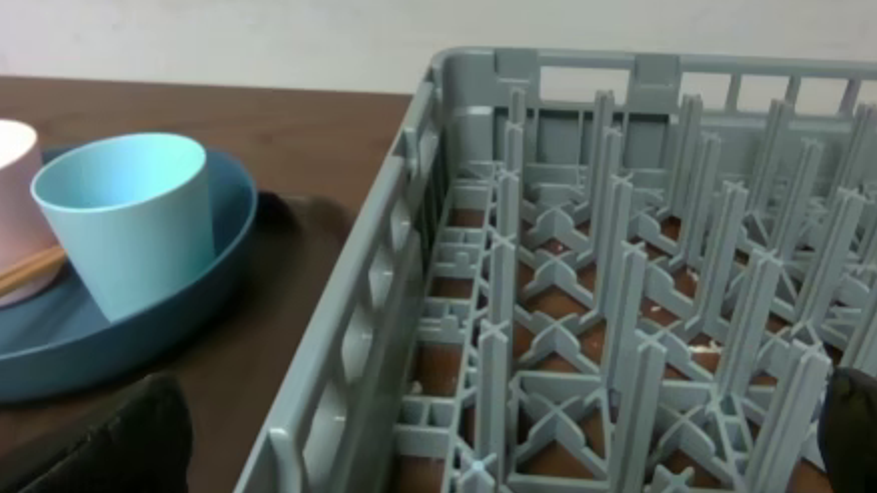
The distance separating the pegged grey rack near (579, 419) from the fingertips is 205 mm.
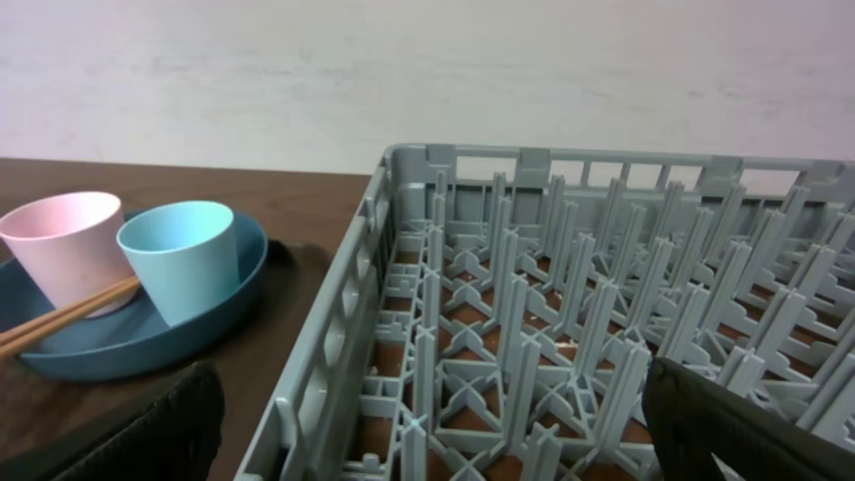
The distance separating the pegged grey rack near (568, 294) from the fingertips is 269 mm.
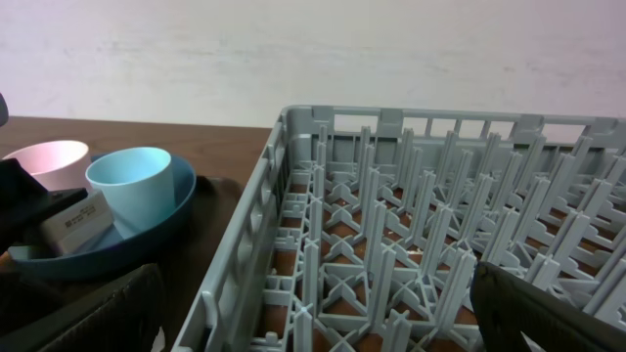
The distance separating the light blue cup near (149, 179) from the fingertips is 246 mm.
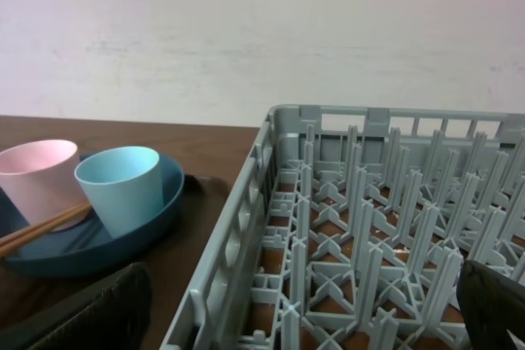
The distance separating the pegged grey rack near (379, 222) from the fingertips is 284 mm.
